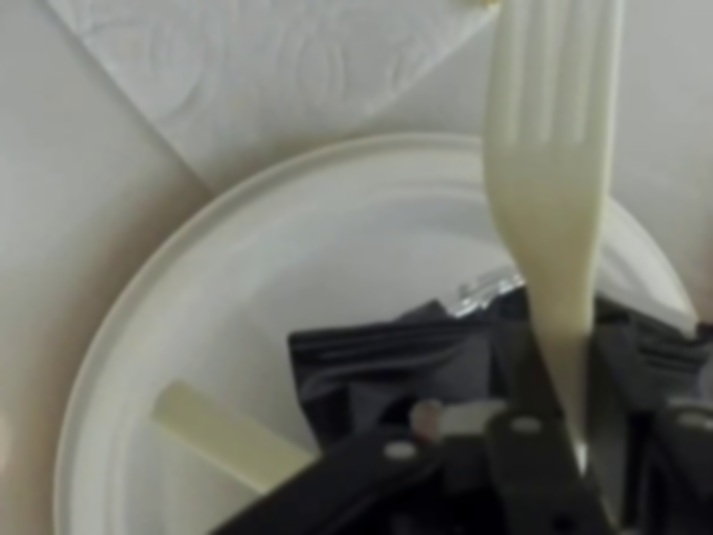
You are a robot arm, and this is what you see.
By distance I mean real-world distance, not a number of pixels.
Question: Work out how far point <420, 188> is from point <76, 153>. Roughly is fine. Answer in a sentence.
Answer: The distance separating point <420, 188> and point <76, 153> is roughly 4 in.

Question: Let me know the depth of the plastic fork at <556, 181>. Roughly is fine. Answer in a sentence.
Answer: Measured from the camera, the plastic fork at <556, 181> is 7 in away.

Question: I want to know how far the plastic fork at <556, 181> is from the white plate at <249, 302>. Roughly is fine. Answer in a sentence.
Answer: The straight-line distance between the plastic fork at <556, 181> and the white plate at <249, 302> is 5 in.

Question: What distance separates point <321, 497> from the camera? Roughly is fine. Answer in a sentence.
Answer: Seen from the camera, point <321, 497> lies at a depth of 4 in.

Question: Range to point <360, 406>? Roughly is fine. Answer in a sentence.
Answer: The camera is separated from point <360, 406> by 9 in.

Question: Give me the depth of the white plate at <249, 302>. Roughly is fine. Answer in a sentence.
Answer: The z-distance from the camera to the white plate at <249, 302> is 11 in.

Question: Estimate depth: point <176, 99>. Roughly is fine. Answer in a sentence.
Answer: In camera coordinates, point <176, 99> has a depth of 11 in.

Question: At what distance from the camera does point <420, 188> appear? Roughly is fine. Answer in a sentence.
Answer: The depth of point <420, 188> is 11 in.

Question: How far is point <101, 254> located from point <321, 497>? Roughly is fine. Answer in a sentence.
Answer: Point <101, 254> and point <321, 497> sit about 7 in from each other.

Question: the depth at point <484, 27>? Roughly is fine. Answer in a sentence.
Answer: Looking through the camera, point <484, 27> is about 12 in away.

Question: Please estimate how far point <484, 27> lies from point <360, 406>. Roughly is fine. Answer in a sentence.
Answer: The distance separating point <484, 27> and point <360, 406> is roughly 5 in.

